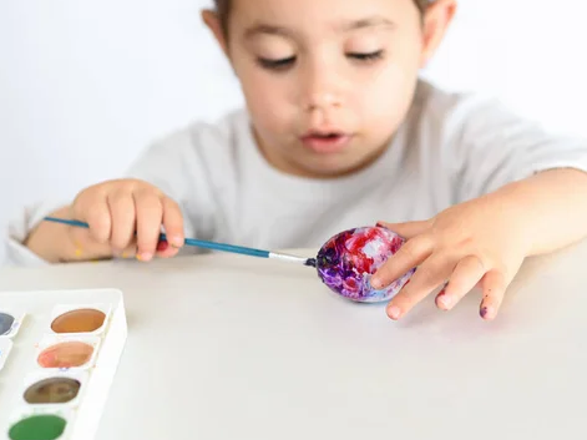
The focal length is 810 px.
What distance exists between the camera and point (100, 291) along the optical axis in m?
0.51

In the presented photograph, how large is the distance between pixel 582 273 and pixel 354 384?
20 cm

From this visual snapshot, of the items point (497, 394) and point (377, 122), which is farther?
point (377, 122)

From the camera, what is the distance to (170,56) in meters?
1.14

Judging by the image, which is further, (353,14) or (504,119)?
(504,119)

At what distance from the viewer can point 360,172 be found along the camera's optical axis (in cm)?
90

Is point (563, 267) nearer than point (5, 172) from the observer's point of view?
Yes

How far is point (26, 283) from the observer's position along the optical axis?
1.94 ft

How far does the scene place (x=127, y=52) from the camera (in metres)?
1.13

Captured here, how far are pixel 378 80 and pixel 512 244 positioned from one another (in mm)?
271

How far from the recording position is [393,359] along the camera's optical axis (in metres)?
0.46

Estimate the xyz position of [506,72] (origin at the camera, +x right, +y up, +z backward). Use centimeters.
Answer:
(31, 21, -117)

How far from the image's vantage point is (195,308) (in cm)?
54

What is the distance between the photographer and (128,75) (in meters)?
1.15

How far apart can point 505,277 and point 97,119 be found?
0.80m

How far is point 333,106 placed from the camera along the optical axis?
74cm

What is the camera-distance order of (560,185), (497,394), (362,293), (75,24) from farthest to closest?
(75,24) > (560,185) > (362,293) > (497,394)

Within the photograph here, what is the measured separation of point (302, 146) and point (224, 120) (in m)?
0.20

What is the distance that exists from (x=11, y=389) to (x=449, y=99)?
0.62 metres

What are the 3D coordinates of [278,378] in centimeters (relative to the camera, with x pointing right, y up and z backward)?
(-1, -9, -45)

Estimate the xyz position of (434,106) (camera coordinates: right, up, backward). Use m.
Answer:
(0.16, 0.13, -0.91)

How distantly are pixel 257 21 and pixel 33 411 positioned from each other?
445 mm

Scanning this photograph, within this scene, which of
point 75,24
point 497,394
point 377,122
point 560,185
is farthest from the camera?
point 75,24
